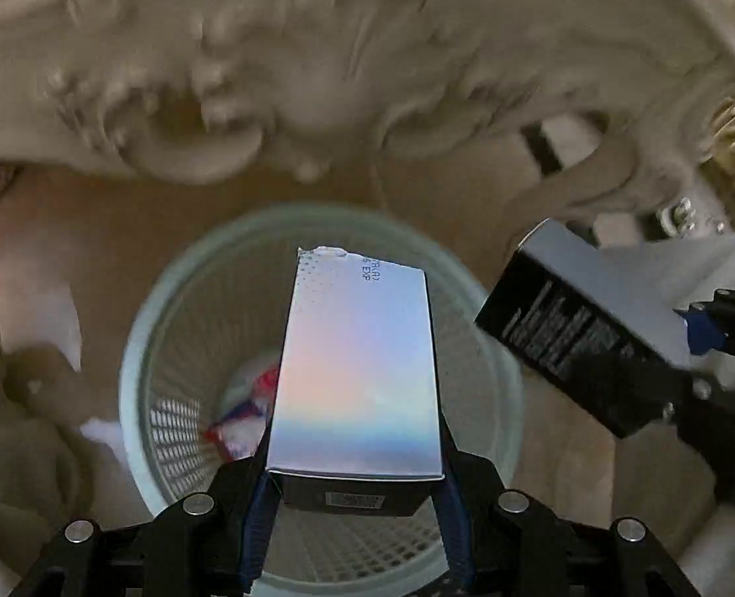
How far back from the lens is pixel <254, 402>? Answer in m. 0.329
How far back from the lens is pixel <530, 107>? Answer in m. 0.229
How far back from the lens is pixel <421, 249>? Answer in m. 0.277
